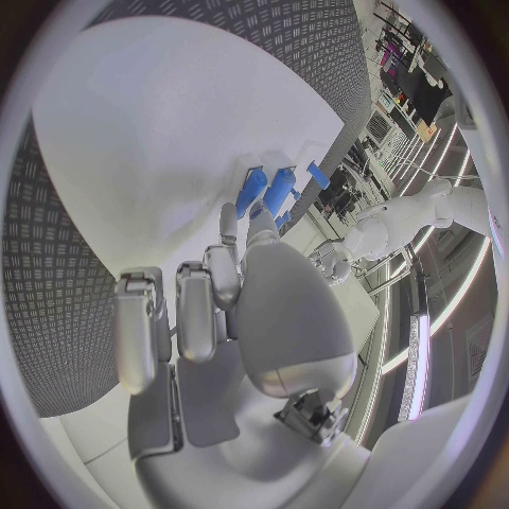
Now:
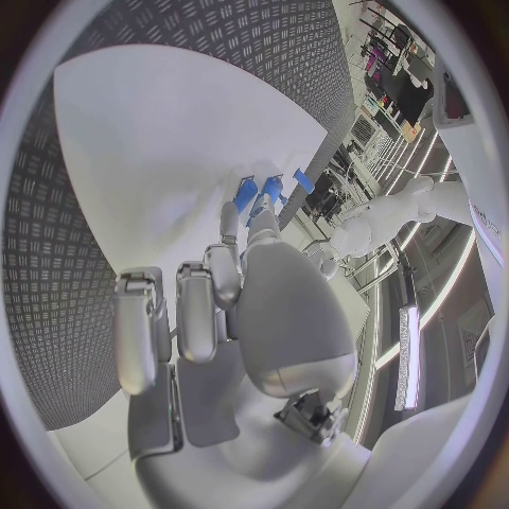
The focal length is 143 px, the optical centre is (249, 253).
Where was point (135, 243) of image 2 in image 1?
[128, 240]
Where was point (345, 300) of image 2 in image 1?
[355, 301]
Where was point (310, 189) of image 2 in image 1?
[324, 184]
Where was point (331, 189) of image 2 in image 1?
[345, 185]
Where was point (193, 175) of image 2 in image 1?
[191, 164]
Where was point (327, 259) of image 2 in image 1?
[340, 260]
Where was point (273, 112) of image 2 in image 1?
[285, 95]
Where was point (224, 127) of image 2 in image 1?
[226, 109]
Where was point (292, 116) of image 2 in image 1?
[306, 101]
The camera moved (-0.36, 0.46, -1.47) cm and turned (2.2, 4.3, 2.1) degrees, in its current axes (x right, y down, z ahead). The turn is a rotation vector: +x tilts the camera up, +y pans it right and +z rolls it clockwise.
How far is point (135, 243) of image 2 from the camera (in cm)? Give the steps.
Match in image 1: (128, 240)
Lens distortion: too large to triangulate
Estimated depth: about 8.3 cm
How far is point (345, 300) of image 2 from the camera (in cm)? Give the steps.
Match in image 1: (355, 301)
Lens distortion: too large to triangulate
Estimated depth: about 109.2 cm
